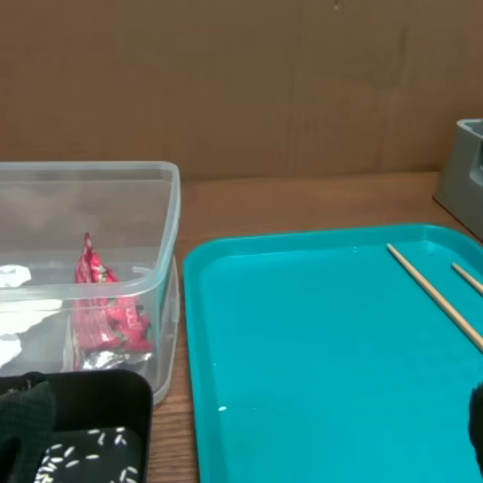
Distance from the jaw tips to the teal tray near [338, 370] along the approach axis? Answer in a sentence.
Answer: Ignoring sideways offset, the teal tray is ahead of the fingertips along the tool axis by 17.3 cm.
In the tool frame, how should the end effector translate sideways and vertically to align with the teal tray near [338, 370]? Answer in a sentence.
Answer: Aligning the claw with the teal tray near [338, 370] in the tool frame takes 5.4 cm to the right and 15.0 cm down.
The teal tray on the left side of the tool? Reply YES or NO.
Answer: NO.
